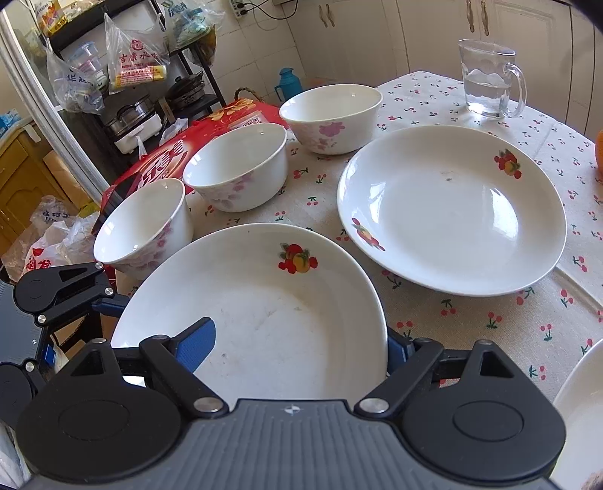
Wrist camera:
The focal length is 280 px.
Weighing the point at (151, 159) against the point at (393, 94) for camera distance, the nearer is the point at (393, 94).
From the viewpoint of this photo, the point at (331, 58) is 1337 mm away.
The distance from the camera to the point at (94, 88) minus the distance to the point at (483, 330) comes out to 664 mm.
